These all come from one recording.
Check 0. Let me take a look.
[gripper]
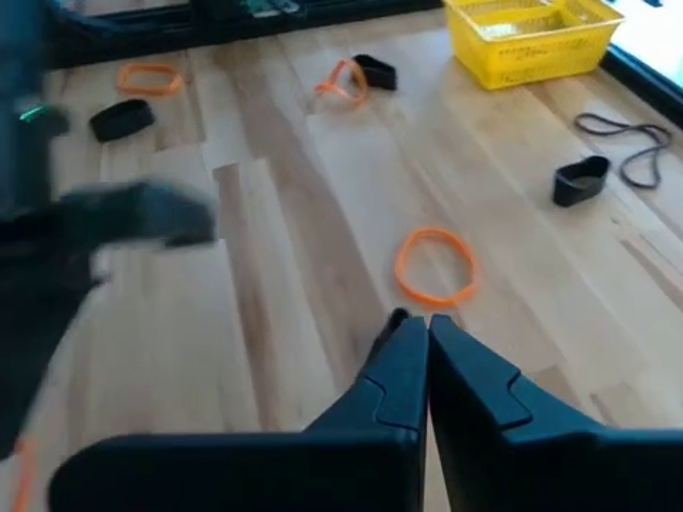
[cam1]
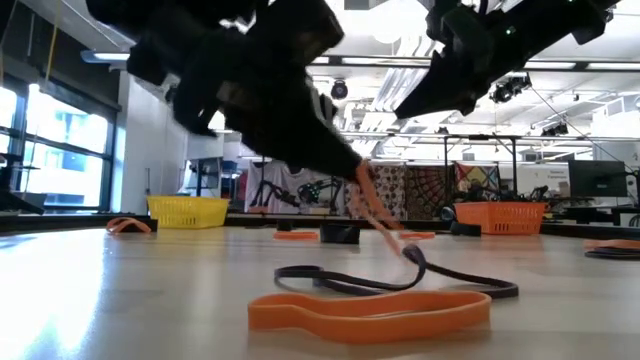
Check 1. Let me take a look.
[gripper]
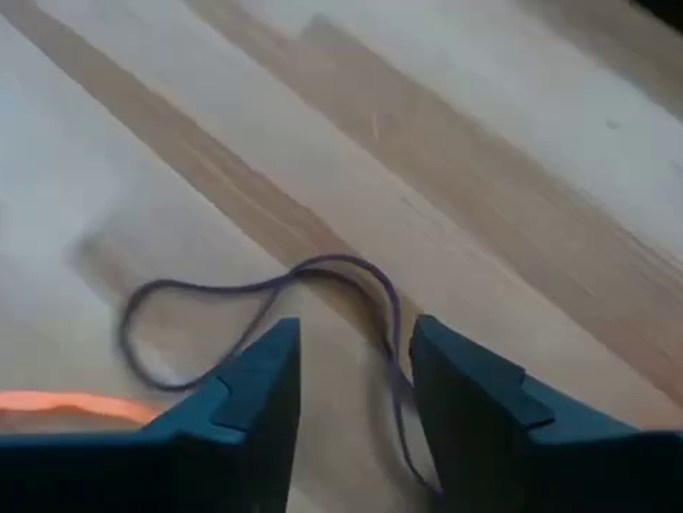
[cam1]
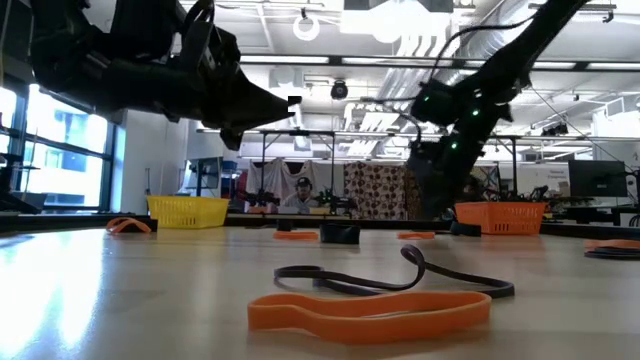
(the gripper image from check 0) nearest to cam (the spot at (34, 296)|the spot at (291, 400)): spot at (34, 296)
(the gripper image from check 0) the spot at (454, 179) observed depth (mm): 364
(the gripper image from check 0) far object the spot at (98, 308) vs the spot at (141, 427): spot at (98, 308)
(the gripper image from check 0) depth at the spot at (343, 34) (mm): 535
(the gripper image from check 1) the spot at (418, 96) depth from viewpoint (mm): 150
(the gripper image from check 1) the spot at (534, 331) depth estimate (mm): 137
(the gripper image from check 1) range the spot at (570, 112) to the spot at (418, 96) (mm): 48
